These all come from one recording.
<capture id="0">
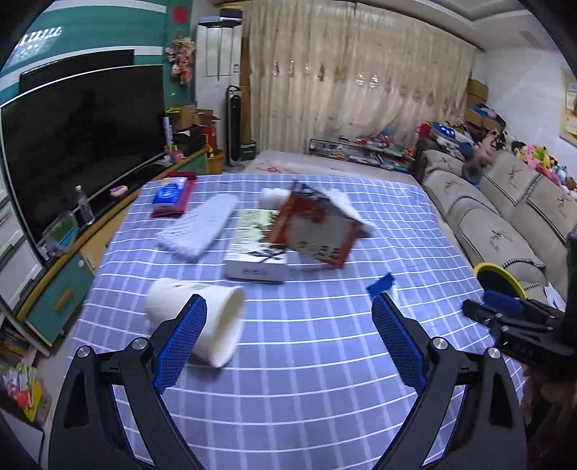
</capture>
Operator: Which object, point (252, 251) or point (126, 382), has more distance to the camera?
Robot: point (252, 251)
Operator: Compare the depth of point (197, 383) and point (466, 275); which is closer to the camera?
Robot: point (197, 383)
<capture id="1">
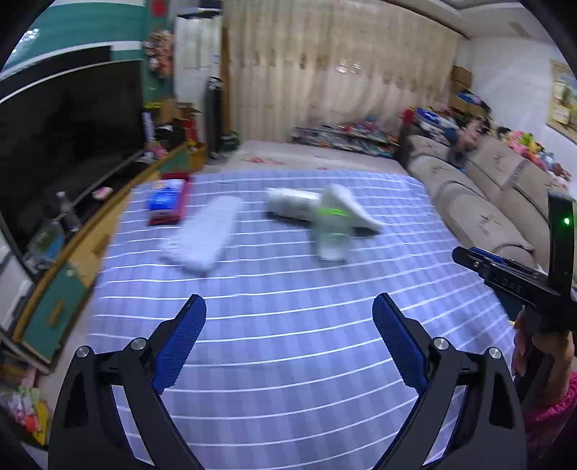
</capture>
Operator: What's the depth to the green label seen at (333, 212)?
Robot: 29.6 centimetres
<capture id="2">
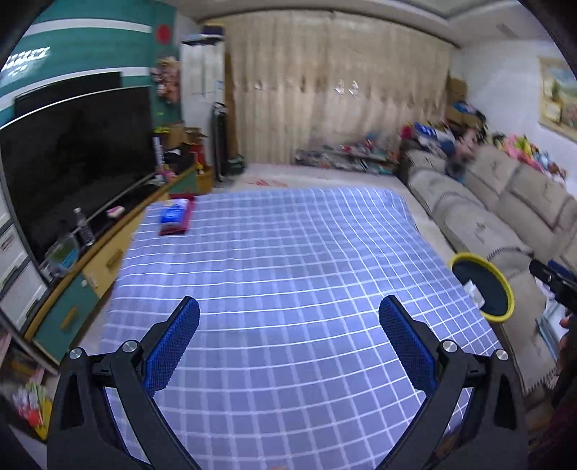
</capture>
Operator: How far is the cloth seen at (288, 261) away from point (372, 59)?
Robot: 287.8 centimetres
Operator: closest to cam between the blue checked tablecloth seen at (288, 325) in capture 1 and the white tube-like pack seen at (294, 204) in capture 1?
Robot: the blue checked tablecloth
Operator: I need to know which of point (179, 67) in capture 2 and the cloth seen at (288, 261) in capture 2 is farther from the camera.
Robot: point (179, 67) in capture 2
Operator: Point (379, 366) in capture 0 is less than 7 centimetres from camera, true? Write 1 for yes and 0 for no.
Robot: 0
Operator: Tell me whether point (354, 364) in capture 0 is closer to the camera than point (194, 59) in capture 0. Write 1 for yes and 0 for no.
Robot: 1
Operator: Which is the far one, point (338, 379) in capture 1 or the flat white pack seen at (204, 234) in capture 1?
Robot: the flat white pack seen at (204, 234) in capture 1
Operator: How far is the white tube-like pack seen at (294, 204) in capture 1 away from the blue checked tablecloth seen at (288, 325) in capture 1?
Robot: 17.8 centimetres
